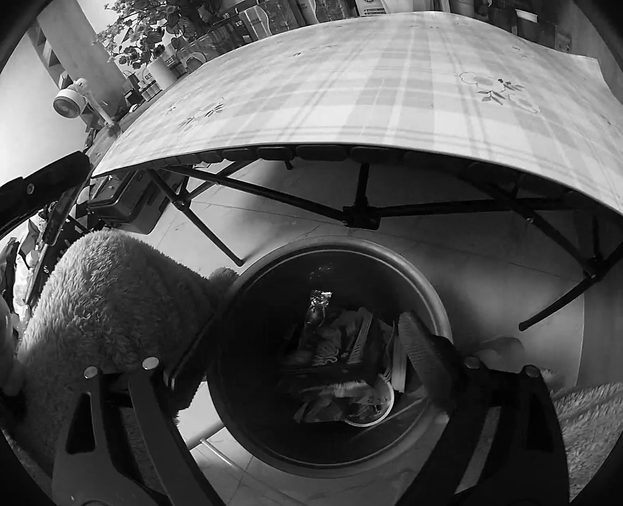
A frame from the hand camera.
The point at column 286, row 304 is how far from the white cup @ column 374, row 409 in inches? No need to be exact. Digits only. 8
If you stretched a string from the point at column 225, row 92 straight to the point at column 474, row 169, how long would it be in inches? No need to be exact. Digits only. 11
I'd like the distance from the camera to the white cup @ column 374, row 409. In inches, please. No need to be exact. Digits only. 10
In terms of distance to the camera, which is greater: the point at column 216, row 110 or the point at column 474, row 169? point at column 216, row 110
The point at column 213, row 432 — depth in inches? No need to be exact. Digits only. 20
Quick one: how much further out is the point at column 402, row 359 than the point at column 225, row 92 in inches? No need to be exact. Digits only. 2
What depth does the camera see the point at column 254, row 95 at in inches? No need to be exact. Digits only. 7
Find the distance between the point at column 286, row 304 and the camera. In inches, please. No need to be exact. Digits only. 13
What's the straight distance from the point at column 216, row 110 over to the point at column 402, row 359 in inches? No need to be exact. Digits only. 15
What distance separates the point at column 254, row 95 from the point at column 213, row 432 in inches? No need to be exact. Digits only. 31
